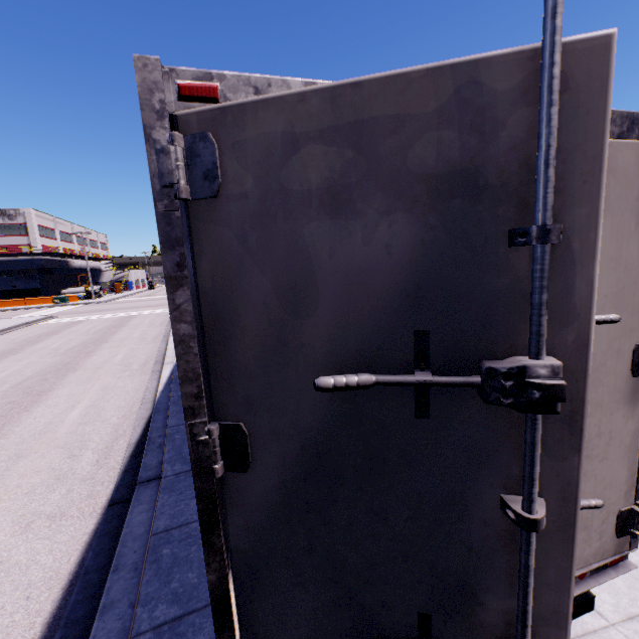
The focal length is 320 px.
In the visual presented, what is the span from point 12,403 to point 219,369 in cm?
1170

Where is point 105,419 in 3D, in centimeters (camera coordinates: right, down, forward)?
(-513, 238, 770)

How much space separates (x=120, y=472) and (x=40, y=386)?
7.53 metres

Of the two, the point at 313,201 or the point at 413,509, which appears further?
the point at 413,509

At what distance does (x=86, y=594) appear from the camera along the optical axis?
132 inches

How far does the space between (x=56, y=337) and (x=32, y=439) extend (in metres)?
15.9

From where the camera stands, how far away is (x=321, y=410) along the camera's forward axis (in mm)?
1165

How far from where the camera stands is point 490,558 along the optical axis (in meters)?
1.13

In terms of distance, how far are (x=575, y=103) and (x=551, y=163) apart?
0.20 meters

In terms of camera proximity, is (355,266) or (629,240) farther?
(629,240)

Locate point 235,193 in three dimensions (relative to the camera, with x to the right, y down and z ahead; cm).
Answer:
(-28, -43, 109)

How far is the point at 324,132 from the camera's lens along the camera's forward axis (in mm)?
998

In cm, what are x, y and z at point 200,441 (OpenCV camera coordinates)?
(-45, 46, 123)

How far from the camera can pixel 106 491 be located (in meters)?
5.07

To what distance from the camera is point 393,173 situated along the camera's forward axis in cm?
98

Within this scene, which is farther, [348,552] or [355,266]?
[348,552]

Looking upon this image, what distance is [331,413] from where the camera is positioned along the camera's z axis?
116 centimetres

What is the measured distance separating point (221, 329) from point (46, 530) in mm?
5382

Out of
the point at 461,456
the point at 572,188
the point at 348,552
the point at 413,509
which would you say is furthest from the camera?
the point at 348,552

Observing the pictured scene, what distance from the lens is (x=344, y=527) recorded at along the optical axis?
1231mm

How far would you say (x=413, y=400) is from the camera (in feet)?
3.57

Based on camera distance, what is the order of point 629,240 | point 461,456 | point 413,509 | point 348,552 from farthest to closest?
point 629,240
point 348,552
point 413,509
point 461,456

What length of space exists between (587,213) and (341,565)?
1.46 meters
